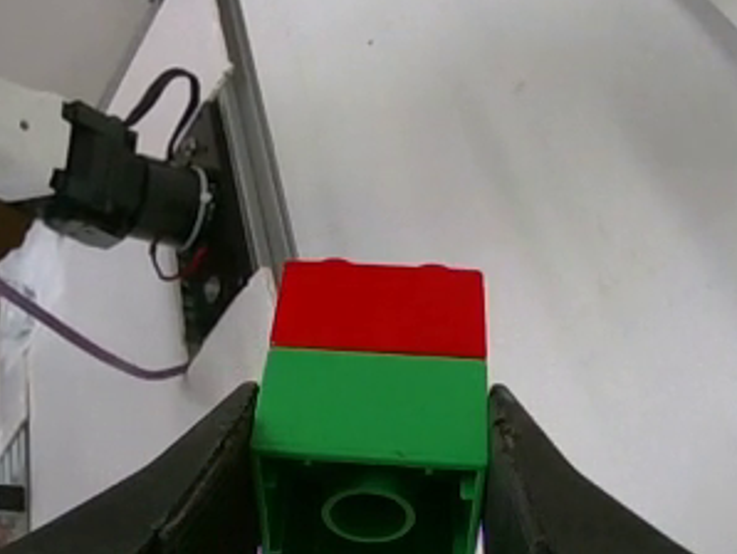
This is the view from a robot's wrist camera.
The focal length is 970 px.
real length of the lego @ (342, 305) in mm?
31
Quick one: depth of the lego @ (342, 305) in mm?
145
